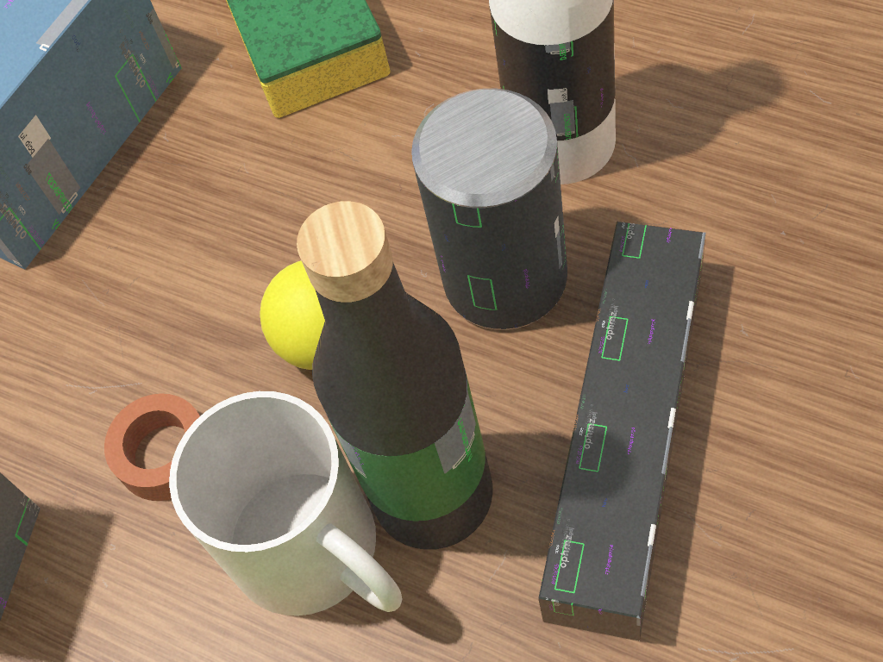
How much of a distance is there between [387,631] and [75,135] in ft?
1.082

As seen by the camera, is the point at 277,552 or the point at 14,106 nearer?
the point at 277,552

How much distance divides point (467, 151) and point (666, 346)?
0.134 metres

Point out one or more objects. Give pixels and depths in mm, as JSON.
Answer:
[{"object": "box", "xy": [623, 434], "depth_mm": 594}, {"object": "bottle", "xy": [393, 384], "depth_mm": 483}]

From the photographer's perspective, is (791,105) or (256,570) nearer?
(256,570)

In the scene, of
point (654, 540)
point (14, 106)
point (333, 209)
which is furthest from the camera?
point (14, 106)

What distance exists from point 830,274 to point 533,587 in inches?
8.83

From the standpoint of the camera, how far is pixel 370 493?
0.576m

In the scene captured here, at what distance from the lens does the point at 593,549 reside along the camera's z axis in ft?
1.868

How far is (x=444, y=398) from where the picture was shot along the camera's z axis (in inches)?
19.71

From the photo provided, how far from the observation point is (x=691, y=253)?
0.635 metres

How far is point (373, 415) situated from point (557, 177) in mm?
163

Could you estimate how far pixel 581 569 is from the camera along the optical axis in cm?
56.6

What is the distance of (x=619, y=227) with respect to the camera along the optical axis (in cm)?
64.7

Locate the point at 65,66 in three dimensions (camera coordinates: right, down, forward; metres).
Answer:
(-0.202, -0.142, 0.692)

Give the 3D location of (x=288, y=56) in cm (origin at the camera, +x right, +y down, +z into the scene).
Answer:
(-8.7, -15.5, 72.9)

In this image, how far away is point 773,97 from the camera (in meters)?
0.720

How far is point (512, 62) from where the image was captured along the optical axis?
63.3 cm
